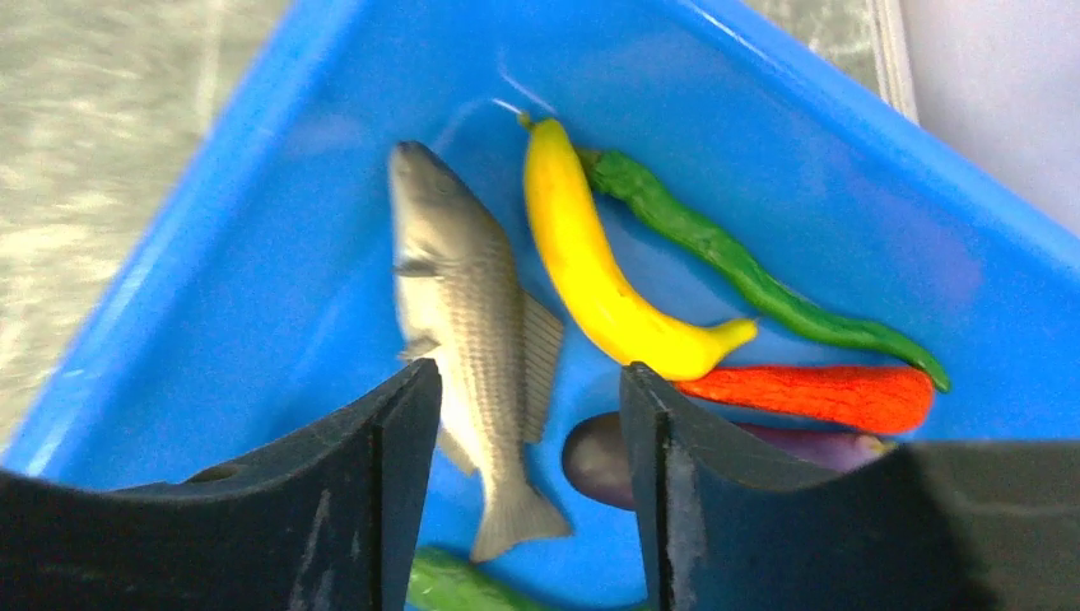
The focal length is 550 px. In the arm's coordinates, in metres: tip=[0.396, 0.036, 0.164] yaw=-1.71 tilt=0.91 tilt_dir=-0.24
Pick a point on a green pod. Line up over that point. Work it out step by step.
Green pod: at (620, 177)
Spot straight below the gripper: (508, 351)
Offset right in the image: about 0.059 m
Offset up in the image: about 0.089 m
Image right, in the arm's axes = (cos(yaw), sin(yaw)) = (cos(-1.71), sin(-1.71)) = (-0.139, -0.990)
Image up, in the arm's axes = (-sin(yaw), cos(yaw)) = (0.990, -0.139)
Move = offset right * image right + offset up * image up = 0.059 * (-0.139, -0.990) + 0.089 * (0.990, -0.139) = (0.080, -0.071) m
Target = tip + move = (0.396, 0.036) + (0.080, -0.071) = (0.476, -0.035) m
Distance to move = sqrt(0.080^2 + (-0.071)^2) = 0.107 m
Lined up to begin with (within 0.02 m)? 0.107 >= 0.02, so no
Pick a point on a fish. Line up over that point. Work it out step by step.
Fish: at (478, 325)
Spot straight below the gripper: (508, 351)
Offset right in the image: about -0.014 m
Offset up in the image: about 0.012 m
Image right, in the arm's axes = (cos(yaw), sin(yaw)) = (cos(-1.71), sin(-1.71)) = (-0.139, -0.990)
Image up, in the arm's axes = (-sin(yaw), cos(yaw)) = (0.990, -0.139)
Move = offset right * image right + offset up * image up = -0.014 * (-0.139, -0.990) + 0.012 * (0.990, -0.139) = (0.014, 0.012) m
Target = tip + move = (0.396, 0.036) + (0.014, 0.012) = (0.410, 0.048) m
Distance to move = sqrt(0.014^2 + 0.012^2) = 0.018 m
Lined up to begin with (within 0.02 m)? 0.018 < 0.02, so yes
